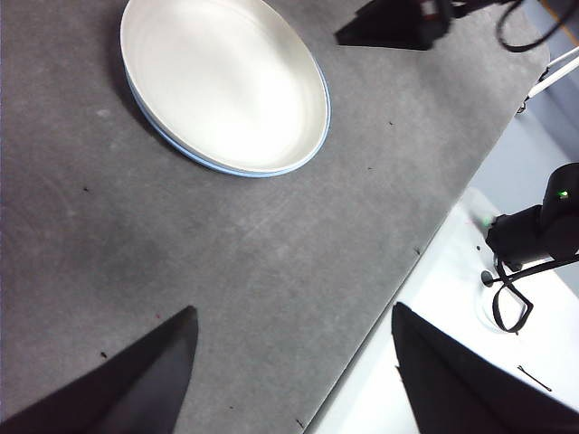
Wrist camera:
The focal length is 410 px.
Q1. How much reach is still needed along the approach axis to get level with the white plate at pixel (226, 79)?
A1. 12.8 inches.

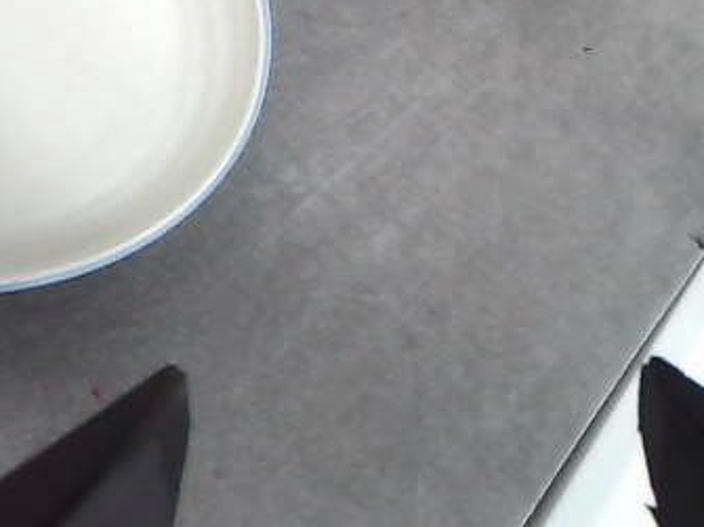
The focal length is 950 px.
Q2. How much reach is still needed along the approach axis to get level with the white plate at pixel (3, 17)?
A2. 8.2 inches.

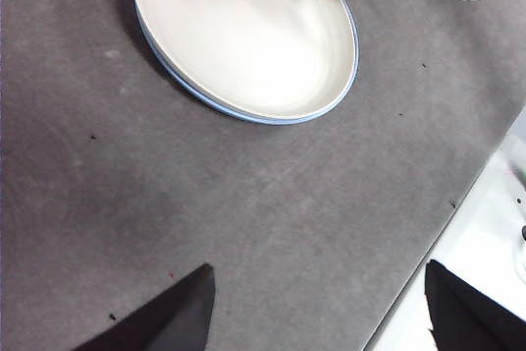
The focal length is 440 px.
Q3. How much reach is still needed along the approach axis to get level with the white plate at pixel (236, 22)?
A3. 12.4 inches.

